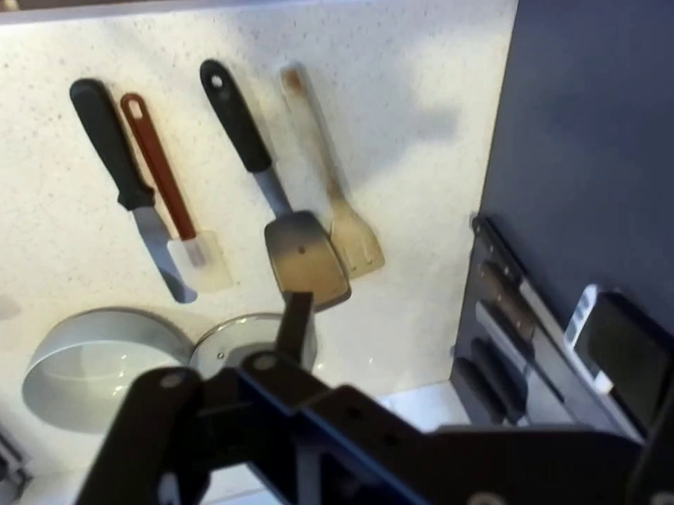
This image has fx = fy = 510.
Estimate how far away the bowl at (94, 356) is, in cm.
59.4
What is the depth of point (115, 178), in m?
0.474
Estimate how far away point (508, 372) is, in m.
0.630
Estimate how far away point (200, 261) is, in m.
0.570
